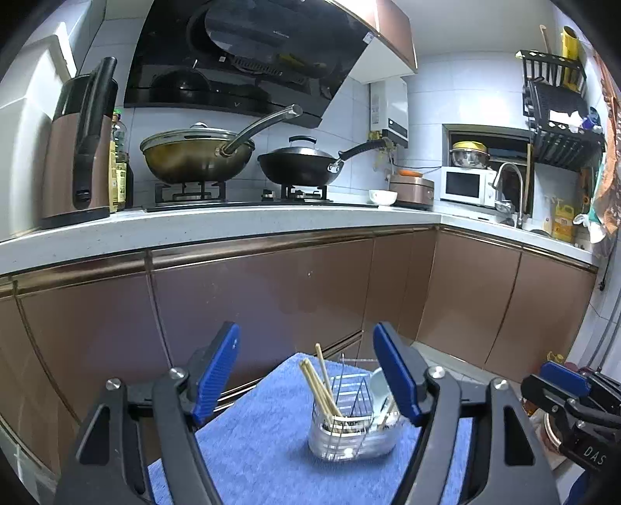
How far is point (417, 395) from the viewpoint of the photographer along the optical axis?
0.224 feet

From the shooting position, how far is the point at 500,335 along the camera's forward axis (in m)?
0.82

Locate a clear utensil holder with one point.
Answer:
(351,435)

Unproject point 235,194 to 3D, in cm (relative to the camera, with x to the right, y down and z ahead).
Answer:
(-30.1, -27.9, 93.6)

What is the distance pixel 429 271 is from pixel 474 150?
35.99 inches

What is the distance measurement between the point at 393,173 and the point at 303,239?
1.43 m

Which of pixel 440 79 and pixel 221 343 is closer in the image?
pixel 221 343

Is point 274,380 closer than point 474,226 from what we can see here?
Yes

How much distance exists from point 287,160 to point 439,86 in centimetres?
155.2

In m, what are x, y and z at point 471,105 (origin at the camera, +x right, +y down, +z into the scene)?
(1.166, -1.105, 1.113)

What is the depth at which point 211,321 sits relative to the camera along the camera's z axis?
386 millimetres

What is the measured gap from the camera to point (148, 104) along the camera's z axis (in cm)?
56.2

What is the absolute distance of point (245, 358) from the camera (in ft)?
1.50

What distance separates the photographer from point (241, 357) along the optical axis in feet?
1.47

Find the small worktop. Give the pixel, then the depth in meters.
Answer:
[252,458], 0.265 meters

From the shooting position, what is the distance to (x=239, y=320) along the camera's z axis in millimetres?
427

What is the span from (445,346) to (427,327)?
15.3cm

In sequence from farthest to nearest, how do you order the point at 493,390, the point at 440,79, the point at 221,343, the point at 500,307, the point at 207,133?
the point at 440,79 > the point at 500,307 > the point at 207,133 > the point at 221,343 > the point at 493,390

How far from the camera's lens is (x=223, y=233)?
360 mm
